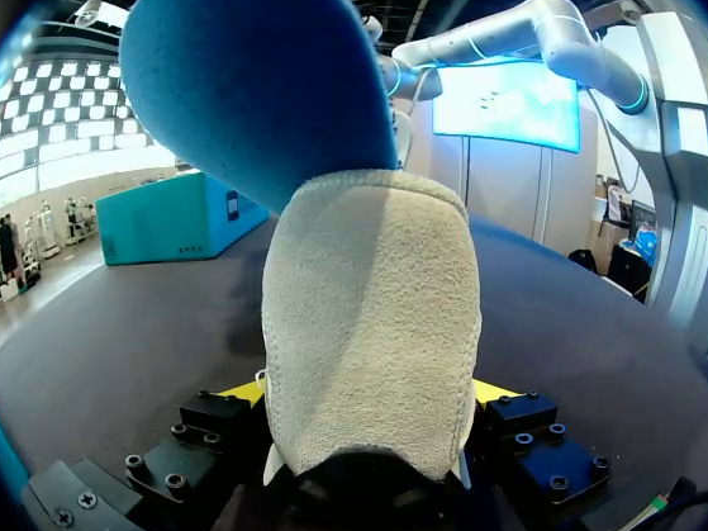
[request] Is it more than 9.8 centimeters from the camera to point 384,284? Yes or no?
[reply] no
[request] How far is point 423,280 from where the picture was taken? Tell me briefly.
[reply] The depth is 6.6 centimeters.
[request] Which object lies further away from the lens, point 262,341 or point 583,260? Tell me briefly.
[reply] Point 583,260, by depth.
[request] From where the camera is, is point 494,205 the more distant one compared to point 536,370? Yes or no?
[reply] yes
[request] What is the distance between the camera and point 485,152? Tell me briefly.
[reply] Roughly 192.4 centimeters from the viewpoint.
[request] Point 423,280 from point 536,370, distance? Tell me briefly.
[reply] Approximately 16.0 centimeters.
